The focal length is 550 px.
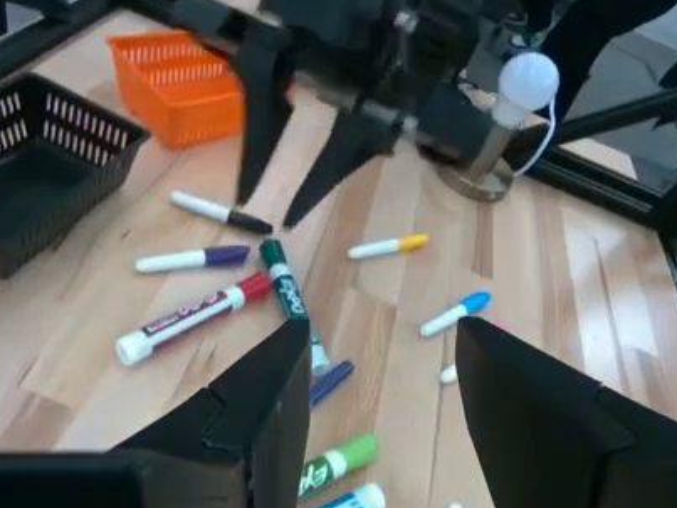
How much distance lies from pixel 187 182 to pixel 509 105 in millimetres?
332

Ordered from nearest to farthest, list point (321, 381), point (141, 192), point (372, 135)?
point (372, 135)
point (321, 381)
point (141, 192)

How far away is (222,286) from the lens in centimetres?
41.0

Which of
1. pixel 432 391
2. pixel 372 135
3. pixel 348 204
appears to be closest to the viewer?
pixel 372 135

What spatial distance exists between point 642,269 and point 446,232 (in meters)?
0.254

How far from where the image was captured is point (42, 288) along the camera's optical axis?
1.181 ft

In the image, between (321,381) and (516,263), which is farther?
(516,263)

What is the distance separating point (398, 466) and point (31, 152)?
37.2 centimetres

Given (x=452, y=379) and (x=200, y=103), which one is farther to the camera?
(x=200, y=103)

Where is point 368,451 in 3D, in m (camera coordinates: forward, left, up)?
(0.343, -0.019, -0.124)

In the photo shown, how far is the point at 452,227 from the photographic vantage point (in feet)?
1.814

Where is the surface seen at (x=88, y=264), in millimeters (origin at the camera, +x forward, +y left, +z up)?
(384, 177, -8)

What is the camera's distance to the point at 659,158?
277.0cm

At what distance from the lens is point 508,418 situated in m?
0.083

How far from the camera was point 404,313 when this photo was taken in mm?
449

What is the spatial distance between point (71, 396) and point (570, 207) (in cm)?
57.2

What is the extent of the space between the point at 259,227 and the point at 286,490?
38.1cm

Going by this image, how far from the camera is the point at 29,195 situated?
16.04 inches

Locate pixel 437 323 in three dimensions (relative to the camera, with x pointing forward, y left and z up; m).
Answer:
(0.443, -0.081, -0.057)

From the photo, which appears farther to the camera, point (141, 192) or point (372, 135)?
point (141, 192)

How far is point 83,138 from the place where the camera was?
0.435 meters

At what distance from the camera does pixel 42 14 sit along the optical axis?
0.552 metres
